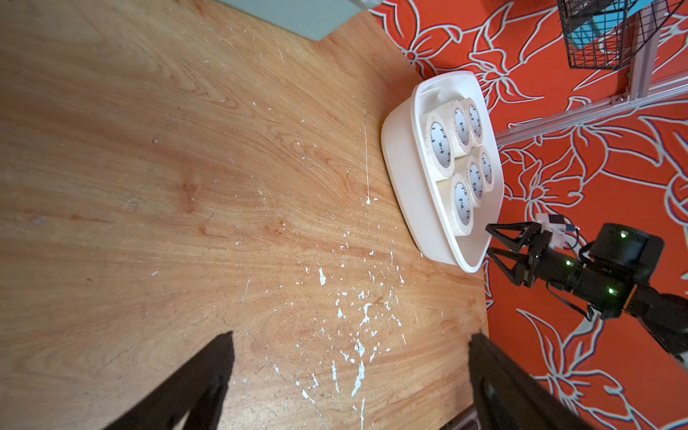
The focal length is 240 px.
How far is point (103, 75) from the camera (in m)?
0.18
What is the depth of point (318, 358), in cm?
27.8
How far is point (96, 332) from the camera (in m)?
0.16
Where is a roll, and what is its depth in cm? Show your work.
Position in the image: (452, 189)
Edges: (450, 178), (466, 235)
Apparent span = √((466 - 450)² + (235 - 178)²) = 59 px
Physical span ≈ 10.7 cm
Distance = focal length · physical span / apparent span = 240 · 10.7 / 59 = 43.5 cm
